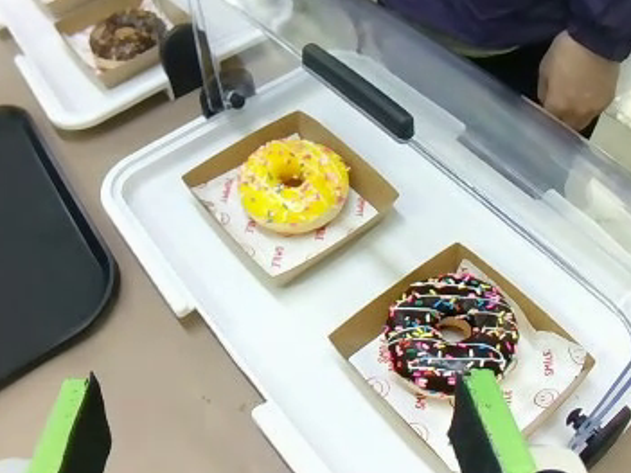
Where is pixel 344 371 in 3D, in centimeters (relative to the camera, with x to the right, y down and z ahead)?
(2.1, 9.8, 46.5)

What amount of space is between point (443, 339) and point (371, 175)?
167 mm

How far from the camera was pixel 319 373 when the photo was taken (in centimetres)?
46.5

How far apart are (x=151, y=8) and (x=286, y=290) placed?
0.455 metres

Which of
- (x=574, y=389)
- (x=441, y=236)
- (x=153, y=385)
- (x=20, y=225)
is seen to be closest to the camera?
(x=574, y=389)

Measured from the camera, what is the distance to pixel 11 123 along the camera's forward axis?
26.34 inches

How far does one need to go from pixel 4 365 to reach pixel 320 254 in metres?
0.278

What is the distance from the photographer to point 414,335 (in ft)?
1.428

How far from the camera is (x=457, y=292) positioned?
0.450 metres

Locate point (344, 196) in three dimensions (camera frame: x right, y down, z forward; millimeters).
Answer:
(23, -32, 531)

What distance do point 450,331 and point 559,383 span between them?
89mm

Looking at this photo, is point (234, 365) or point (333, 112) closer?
point (234, 365)

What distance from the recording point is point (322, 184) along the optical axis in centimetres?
52.9

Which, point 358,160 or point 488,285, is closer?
point 488,285

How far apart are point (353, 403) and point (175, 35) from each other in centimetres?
40.6

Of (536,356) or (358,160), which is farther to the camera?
(358,160)

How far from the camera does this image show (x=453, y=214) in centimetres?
53.6

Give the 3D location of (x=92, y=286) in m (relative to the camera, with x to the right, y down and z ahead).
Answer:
(-0.189, 0.045, 0.531)

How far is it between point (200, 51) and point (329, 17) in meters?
0.122

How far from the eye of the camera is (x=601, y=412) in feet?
1.136

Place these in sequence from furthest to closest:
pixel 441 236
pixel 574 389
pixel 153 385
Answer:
pixel 441 236 → pixel 153 385 → pixel 574 389

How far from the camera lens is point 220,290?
1.691 ft

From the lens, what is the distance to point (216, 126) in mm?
607
